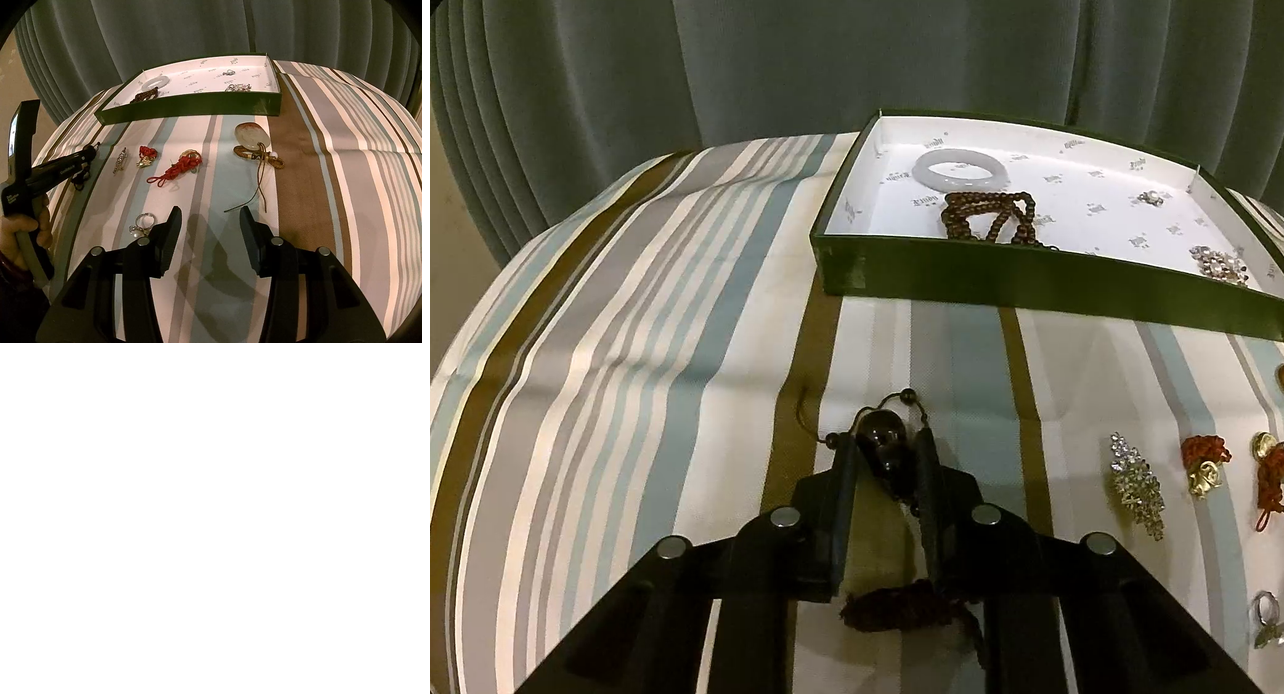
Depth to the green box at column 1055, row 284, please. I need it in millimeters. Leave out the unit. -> 148
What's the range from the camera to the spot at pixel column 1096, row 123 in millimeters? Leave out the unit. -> 484
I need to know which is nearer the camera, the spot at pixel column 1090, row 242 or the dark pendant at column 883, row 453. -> dark pendant at column 883, row 453
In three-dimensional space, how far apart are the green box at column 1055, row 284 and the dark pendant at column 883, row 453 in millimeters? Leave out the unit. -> 105
